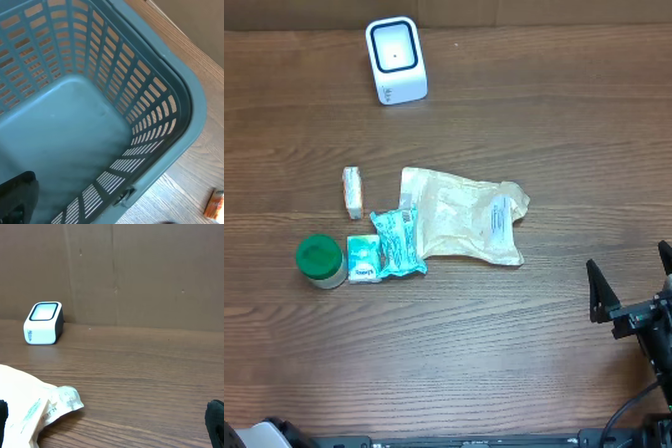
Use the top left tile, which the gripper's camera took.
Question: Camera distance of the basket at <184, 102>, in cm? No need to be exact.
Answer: 25 cm or so.

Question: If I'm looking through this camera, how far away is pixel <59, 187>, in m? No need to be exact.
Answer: Pixel <59, 187> sits about 0.43 m away.

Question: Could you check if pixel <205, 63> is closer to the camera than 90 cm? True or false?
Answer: true

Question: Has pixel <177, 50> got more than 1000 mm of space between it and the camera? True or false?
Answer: false

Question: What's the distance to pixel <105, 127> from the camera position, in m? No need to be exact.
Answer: I'd say 0.48 m.

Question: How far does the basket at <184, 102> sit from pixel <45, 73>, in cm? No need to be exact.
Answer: Roughly 31 cm.

